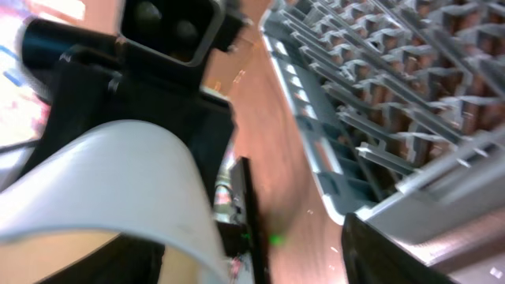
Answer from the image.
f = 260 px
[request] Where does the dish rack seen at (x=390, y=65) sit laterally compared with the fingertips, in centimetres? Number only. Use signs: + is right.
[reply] +18.0
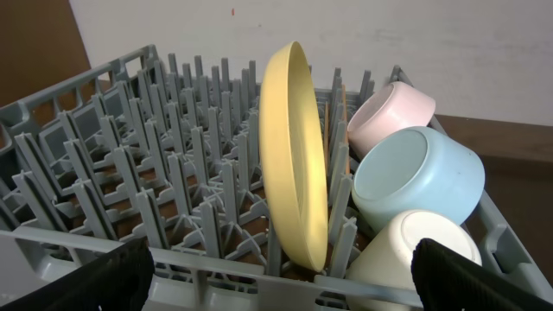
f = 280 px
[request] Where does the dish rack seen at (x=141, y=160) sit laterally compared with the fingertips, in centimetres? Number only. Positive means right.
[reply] -19.4
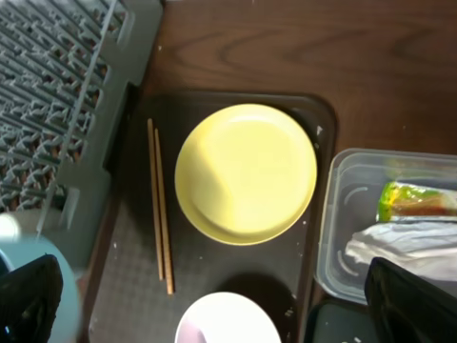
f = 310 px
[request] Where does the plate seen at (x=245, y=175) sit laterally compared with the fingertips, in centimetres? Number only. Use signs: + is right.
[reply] +4.6
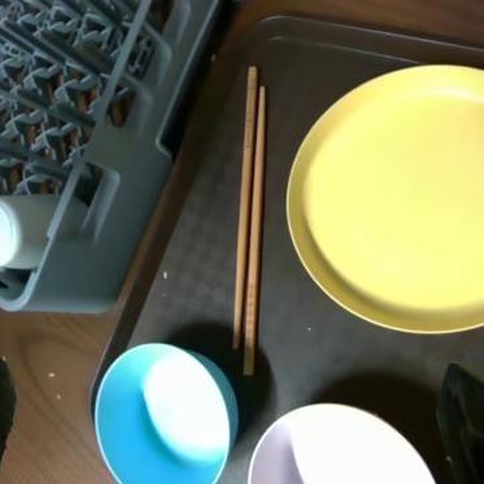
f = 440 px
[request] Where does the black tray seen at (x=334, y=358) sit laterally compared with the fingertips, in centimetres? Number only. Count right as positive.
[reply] +8.4
